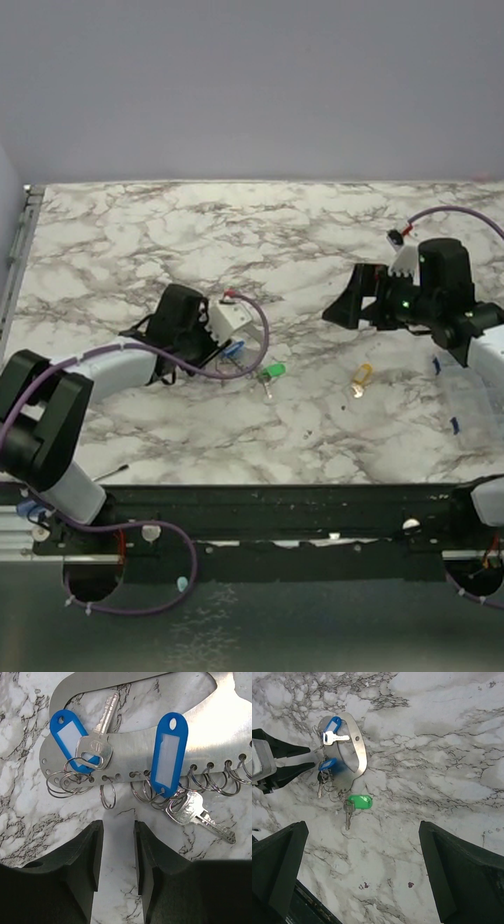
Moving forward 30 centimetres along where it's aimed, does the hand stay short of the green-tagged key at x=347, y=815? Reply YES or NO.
NO
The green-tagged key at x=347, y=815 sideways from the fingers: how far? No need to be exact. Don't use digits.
Left: three centimetres
